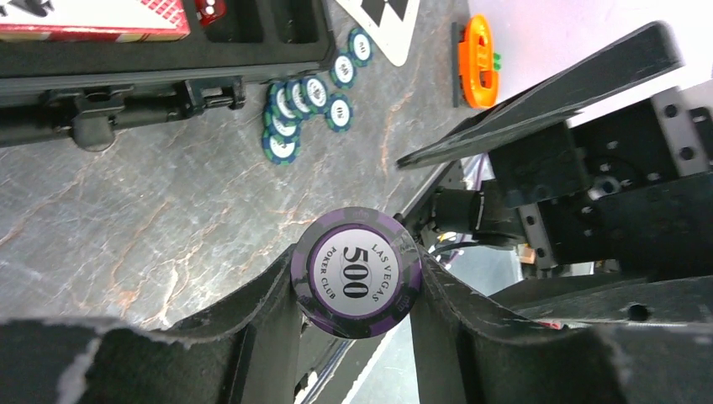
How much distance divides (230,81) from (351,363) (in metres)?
0.314

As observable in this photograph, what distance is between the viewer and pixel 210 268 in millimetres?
278

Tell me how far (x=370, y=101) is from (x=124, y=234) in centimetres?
27.9

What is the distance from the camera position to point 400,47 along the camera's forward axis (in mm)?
450

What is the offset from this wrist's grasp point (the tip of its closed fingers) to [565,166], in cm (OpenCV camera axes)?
(10.7, -3.8, 3.8)

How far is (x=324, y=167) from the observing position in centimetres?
36.4

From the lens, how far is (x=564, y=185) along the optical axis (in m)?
0.189

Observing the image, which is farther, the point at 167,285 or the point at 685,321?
the point at 167,285

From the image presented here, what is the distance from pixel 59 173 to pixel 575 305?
277 mm

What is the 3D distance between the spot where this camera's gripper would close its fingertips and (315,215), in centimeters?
21.5

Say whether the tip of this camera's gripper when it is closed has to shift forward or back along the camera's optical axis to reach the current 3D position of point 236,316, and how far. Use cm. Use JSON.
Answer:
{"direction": "back", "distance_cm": 7.5}

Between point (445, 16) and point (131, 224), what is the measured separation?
498 mm

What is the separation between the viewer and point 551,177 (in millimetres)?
194

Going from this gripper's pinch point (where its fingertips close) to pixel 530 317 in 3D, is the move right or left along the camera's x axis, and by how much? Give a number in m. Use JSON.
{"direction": "right", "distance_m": 0.078}

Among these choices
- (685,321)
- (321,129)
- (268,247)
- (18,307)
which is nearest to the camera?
(685,321)

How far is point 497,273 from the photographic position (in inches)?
30.88

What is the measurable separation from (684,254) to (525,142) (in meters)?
0.087

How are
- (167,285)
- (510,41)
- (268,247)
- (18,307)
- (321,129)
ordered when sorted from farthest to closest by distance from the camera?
(510,41), (321,129), (268,247), (167,285), (18,307)

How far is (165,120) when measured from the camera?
22.3 centimetres

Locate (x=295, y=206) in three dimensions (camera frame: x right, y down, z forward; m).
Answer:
(-0.062, 0.003, 0.338)

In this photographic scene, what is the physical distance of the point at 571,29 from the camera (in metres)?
0.564

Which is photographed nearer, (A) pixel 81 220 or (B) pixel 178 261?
(A) pixel 81 220

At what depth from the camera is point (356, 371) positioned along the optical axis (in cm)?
40.4

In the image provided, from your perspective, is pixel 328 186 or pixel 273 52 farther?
pixel 328 186

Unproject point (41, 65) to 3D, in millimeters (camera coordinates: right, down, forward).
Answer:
(-129, -56, 145)

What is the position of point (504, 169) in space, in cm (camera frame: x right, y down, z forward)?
(8.3, -2.0, 21.1)

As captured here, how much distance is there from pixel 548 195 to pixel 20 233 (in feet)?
0.933
